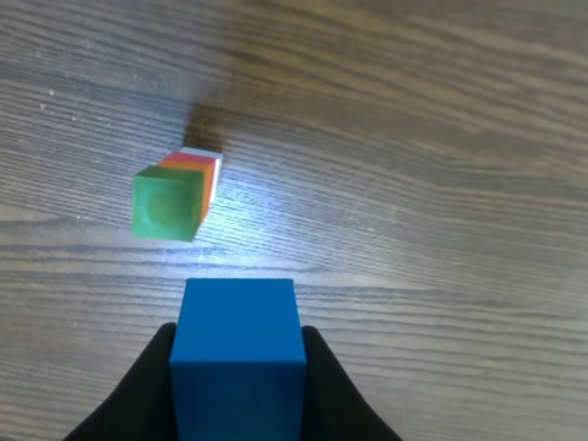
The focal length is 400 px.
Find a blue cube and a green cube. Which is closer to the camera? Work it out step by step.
Blue cube: pixel (239, 355), depth ≈ 7.6 cm
Green cube: pixel (168, 188), depth ≈ 15.7 cm
Comparison: 7.6 < 15.7
Answer: blue cube
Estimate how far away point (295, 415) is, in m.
0.080
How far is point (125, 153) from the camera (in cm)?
26.0
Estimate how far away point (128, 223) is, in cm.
27.4
